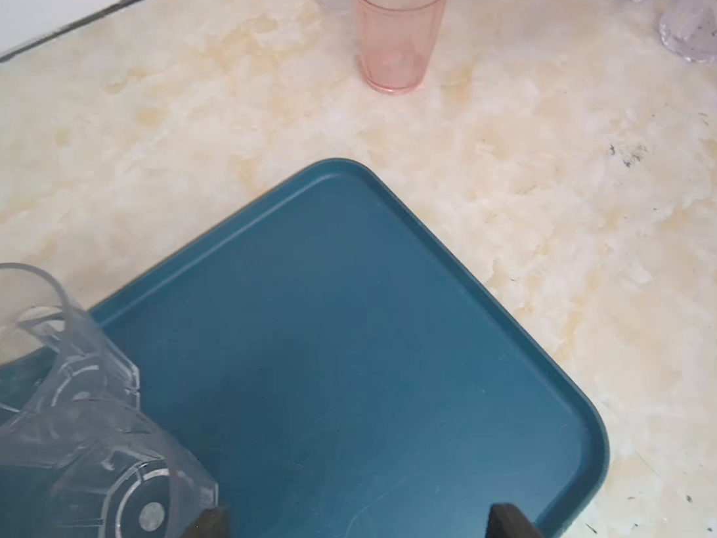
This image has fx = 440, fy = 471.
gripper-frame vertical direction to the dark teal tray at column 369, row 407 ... down
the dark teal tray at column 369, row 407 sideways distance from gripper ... right by 0.013 metres
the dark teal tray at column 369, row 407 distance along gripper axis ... 0.147 metres
